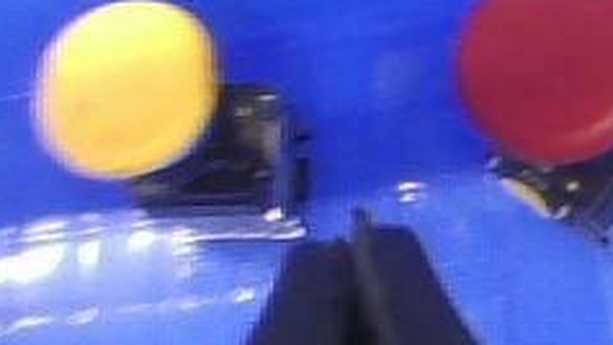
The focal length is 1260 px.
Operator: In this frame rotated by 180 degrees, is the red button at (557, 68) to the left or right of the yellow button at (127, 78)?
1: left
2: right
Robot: 1
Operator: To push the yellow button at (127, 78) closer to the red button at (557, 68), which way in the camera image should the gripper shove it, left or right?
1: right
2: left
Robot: 1
